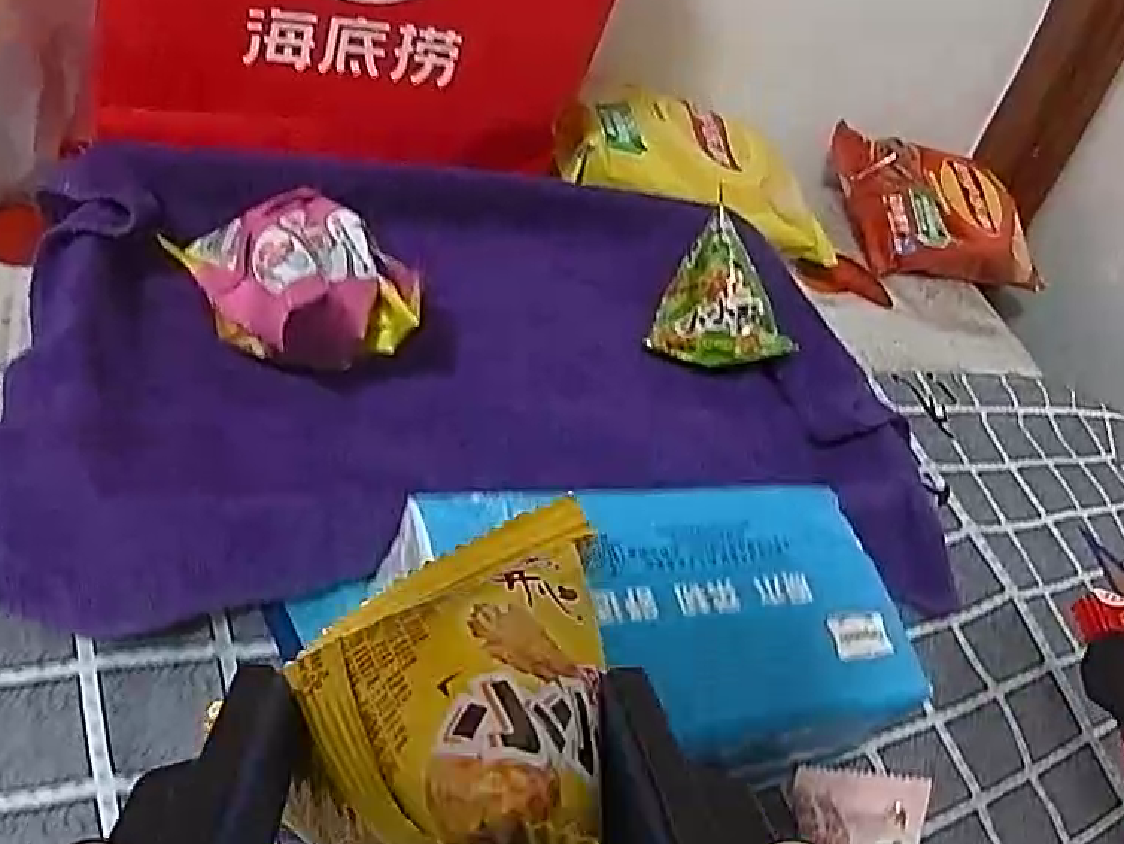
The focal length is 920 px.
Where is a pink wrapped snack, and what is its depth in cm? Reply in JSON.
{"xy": [300, 275], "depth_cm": 28.4}
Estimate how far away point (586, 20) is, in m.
0.379
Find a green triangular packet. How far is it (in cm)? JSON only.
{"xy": [717, 304], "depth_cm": 39.8}
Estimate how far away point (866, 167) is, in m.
0.570
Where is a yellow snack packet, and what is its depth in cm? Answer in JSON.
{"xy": [479, 737], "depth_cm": 9.7}
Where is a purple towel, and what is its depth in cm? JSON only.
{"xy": [307, 394], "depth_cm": 34.2}
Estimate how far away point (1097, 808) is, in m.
0.296
